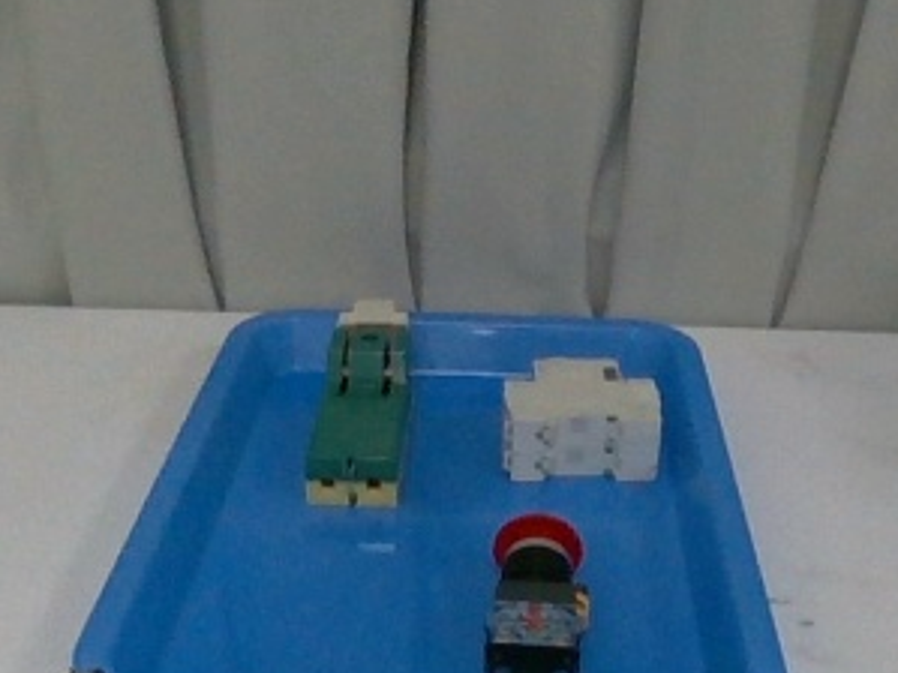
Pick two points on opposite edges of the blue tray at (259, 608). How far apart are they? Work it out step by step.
True size ≈ 26.2 cm
Edge pixels: (139, 514), (748, 538)
Apparent size = √((748 − 139)² + (538 − 514)²) = 609 px
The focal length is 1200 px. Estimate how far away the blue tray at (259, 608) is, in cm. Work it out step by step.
Distance from the camera = focal length × true size ÷ apparent size = 1200 × 26.2 ÷ 609 = 51.6 cm
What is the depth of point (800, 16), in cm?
63.2
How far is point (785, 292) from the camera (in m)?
0.745
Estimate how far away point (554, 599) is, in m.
0.468
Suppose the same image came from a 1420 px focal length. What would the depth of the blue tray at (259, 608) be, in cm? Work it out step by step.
Distance from the camera = focal length × true size ÷ apparent size = 1420 × 26.2 ÷ 609 = 61.1 cm
